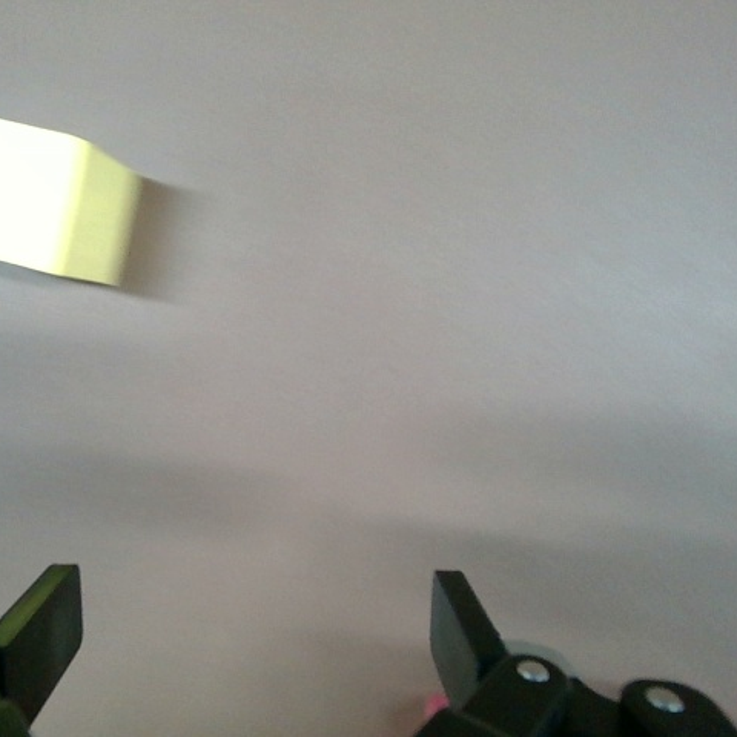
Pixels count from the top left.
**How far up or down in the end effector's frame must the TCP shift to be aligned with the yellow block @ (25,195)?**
up: 13.1 centimeters

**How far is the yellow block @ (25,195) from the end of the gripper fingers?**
about 19.7 centimeters

